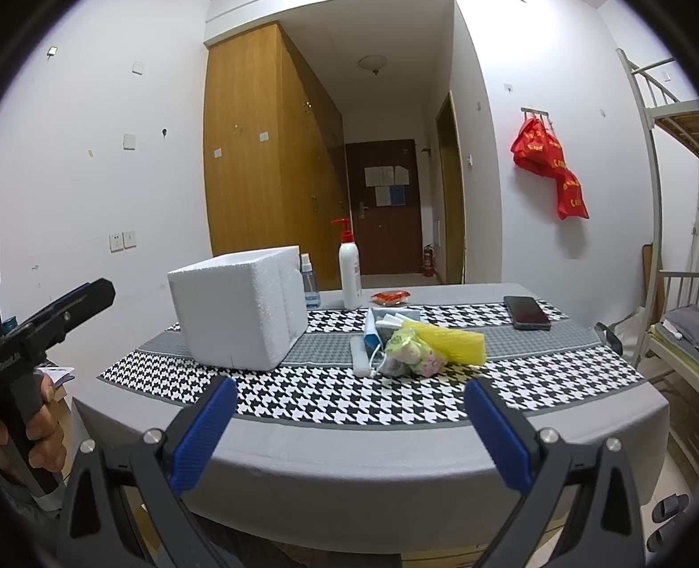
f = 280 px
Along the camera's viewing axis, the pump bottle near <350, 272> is 588 mm out.
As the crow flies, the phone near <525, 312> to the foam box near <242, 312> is 508 mm.
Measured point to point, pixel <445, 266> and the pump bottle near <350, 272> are 2681 mm apart.
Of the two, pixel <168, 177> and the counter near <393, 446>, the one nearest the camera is the counter near <393, 446>.
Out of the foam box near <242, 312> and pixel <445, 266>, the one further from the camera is pixel <445, 266>.
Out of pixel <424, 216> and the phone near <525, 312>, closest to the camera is the phone near <525, 312>.
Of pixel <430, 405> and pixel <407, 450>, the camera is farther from pixel <430, 405>.
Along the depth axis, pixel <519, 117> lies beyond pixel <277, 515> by 930 mm.
